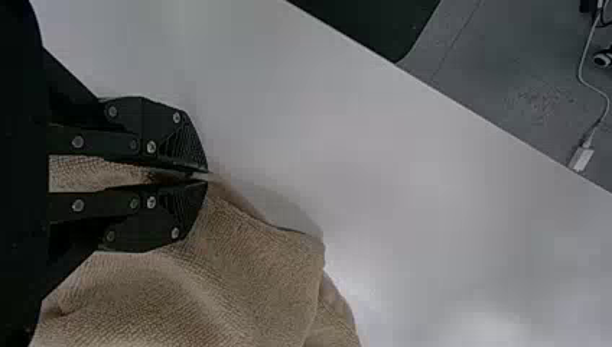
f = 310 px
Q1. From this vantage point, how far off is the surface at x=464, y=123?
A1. It's about 8 inches away.

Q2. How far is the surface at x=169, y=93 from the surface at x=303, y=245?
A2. Roughly 5 inches.

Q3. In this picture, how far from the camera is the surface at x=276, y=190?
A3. It's about 8 inches away.

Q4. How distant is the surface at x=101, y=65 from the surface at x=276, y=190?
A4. approx 5 inches

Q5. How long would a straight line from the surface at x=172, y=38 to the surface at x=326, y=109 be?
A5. They're about 4 inches apart.

